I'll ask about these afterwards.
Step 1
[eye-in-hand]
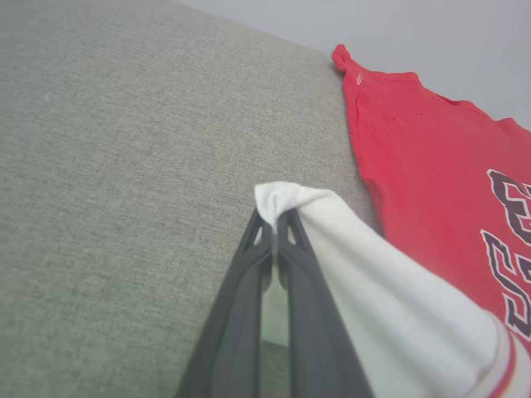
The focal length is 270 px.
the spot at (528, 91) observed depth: 474 mm.
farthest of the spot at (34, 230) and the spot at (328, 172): The spot at (328, 172).
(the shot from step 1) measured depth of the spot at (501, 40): 423 mm.
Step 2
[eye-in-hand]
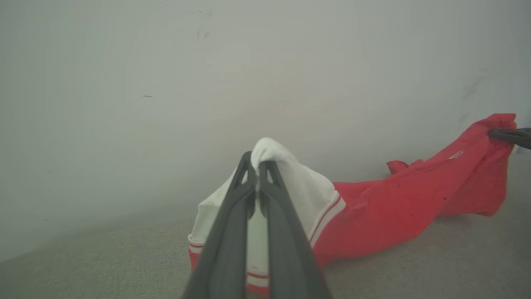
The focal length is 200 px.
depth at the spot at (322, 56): 395 mm.
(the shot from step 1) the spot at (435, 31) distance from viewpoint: 435 mm.
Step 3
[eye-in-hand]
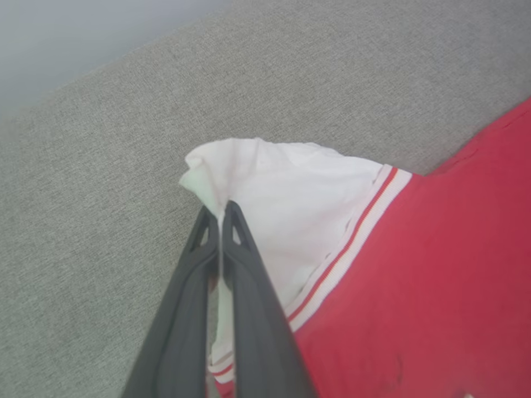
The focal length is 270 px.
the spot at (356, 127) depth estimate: 212 mm.
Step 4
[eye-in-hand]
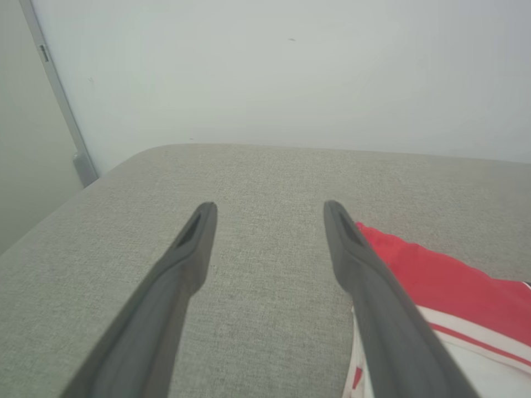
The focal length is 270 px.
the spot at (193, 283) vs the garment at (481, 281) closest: The spot at (193, 283).
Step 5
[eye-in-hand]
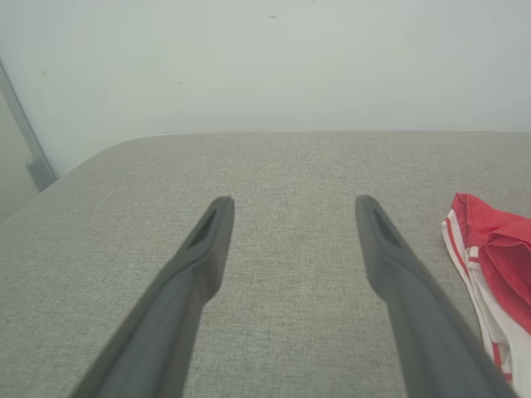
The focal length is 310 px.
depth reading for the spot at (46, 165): 860 mm.
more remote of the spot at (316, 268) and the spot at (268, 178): The spot at (268, 178).
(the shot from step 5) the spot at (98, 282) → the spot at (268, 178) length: 191 mm.
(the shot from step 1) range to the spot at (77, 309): 115 mm.
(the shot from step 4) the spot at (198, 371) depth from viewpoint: 186 mm.
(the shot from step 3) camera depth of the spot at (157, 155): 188 mm.
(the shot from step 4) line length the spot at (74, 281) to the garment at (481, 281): 352 mm.
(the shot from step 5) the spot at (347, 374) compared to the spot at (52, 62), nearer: The spot at (347, 374).
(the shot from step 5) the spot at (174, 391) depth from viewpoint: 65 mm.
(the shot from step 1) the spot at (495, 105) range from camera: 507 mm.
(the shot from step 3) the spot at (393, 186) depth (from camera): 200 mm.
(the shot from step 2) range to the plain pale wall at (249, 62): 373 mm.
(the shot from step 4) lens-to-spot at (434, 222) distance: 282 mm.
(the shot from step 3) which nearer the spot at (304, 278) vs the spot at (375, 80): The spot at (304, 278).
